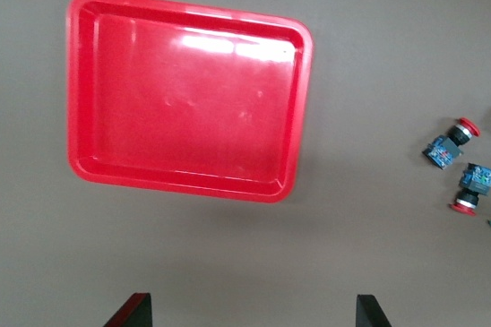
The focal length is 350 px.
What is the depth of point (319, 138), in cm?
53.6
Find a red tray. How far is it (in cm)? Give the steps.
Position in the image: (187, 92)
Edge pixels: (68, 82), (303, 114)
Size in pixels = √((303 - 68)² + (114 - 82)²) = 237 px
Physical size ≈ 33.1 cm
Depth = focal length · physical size / size in pixels = 350 · 33.1 / 237 = 48.9 cm
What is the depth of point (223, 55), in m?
0.50
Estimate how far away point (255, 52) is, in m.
0.50
